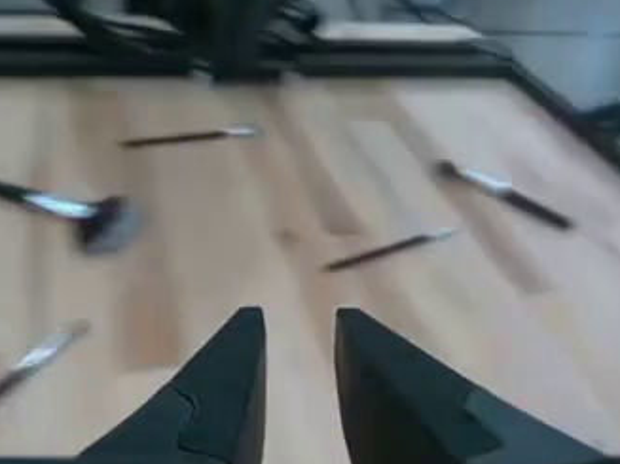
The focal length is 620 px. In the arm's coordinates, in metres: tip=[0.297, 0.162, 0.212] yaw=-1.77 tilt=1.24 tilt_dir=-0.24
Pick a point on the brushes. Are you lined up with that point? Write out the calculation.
Brushes: at (40, 201)
Spot straight below the gripper: below the image
Error right in the image ≈ -0.144 m
Error up in the image ≈ 0.322 m
Image right, in the arm's axes = (cos(yaw), sin(yaw)) = (cos(-1.77), sin(-1.77)) = (-0.198, -0.980)
Image up, in the arm's axes = (-sin(yaw), cos(yaw)) = (0.980, -0.198)
Move = error right × image right + error up × image up = -0.144 × (-0.198, -0.980) + 0.322 × (0.980, -0.198) = (0.344, 0.077) m
Goal = tip + move = (0.297, 0.162) + (0.344, 0.077) = (0.641, 0.239) m
Length of the move = √(0.344² + 0.077²) = 0.353 m
Lined up (within 0.02 m)? 0.353 ≥ 0.02, so no
